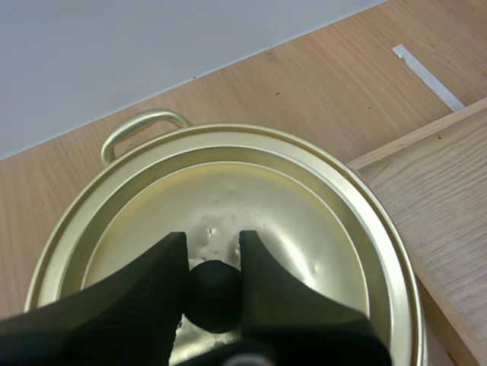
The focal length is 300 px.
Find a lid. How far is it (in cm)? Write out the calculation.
Location: (210, 182)
Opposite edges: (71, 206), (405, 256)
Apparent size = √((405 - 71)² + (256 - 206)²) = 338 px
True size ≈ 16.6 cm
Distance from the camera = focal length · true size / apparent size = 300 · 16.6 / 338 = 14.7 cm
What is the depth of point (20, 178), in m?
0.25
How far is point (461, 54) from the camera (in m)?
0.28
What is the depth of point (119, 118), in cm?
26.7
